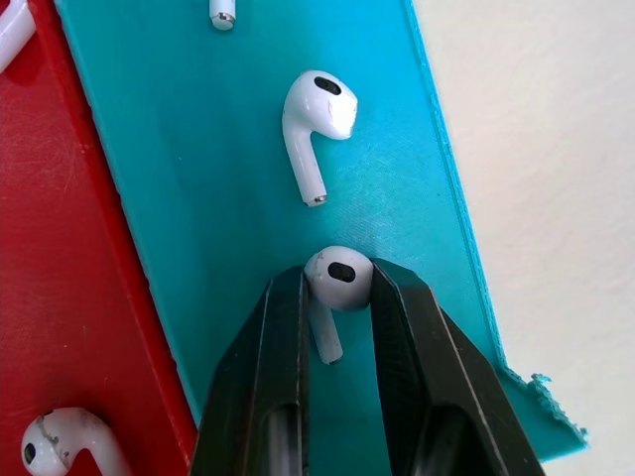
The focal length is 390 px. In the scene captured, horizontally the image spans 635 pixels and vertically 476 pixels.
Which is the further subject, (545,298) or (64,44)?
(545,298)

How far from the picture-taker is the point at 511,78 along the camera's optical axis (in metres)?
0.12

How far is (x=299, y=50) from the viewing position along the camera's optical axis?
102 millimetres

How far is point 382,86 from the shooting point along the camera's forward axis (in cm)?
10.4

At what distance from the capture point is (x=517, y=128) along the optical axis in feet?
0.38

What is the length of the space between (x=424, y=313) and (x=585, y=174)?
87 millimetres

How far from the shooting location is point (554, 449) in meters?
0.09

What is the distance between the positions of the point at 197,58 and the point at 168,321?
0.219ft

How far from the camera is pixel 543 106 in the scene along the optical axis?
4.58 inches

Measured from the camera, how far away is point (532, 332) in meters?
0.12

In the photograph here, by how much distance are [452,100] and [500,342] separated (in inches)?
2.86

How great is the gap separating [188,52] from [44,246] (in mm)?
66

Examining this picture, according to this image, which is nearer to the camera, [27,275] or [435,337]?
[435,337]

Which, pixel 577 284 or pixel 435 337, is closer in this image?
pixel 435 337

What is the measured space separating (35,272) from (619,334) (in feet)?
0.58

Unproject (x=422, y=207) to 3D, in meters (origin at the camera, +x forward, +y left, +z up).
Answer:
(0.108, -0.030, 0.008)

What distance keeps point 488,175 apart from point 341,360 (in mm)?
68

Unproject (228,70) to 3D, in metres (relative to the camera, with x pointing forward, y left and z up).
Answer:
(0.101, 0.022, 0.043)

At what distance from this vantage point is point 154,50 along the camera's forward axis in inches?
3.78

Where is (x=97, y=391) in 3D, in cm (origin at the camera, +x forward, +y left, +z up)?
(11.2, 6.2, -4.5)

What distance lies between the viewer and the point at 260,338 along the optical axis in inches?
2.63
